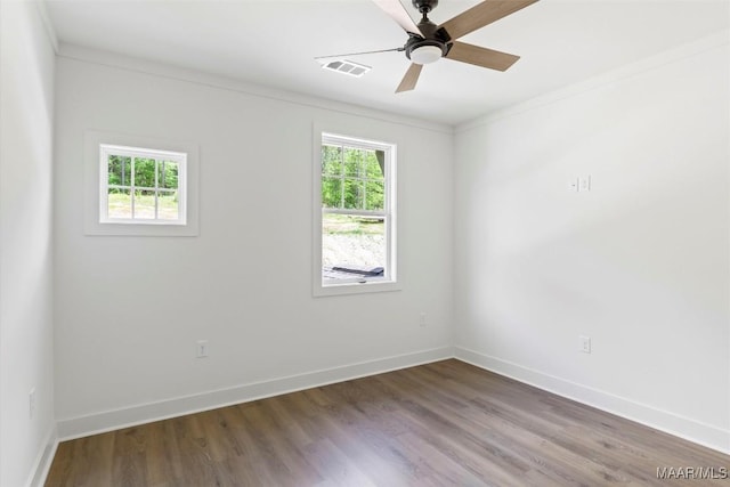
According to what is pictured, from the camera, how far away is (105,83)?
8.77 feet

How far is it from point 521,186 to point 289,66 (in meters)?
2.35

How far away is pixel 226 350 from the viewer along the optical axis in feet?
10.2

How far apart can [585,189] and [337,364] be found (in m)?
2.65

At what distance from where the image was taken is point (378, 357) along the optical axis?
388 cm

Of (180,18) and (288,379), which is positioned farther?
(288,379)

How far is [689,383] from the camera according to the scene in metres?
2.55

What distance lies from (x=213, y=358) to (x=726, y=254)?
11.9 ft

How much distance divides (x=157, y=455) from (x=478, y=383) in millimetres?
2615

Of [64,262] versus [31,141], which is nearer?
[31,141]

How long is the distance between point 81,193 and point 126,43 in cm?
104

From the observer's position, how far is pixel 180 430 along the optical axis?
104 inches

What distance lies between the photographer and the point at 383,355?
3920mm

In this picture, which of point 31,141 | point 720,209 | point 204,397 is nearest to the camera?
point 31,141

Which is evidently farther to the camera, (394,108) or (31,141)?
(394,108)

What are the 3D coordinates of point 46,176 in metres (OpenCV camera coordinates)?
(-1.90, -0.40, 2.29)

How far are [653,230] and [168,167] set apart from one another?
3.61 metres

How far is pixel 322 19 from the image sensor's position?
229 cm

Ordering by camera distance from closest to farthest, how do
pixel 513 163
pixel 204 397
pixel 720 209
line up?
pixel 720 209 < pixel 204 397 < pixel 513 163

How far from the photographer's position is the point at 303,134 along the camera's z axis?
3467 mm

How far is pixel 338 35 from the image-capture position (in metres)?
2.46

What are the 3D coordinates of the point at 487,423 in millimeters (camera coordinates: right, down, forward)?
(885, 1300, 2771)

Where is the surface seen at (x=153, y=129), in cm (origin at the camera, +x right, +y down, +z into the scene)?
(-156, -84, 283)
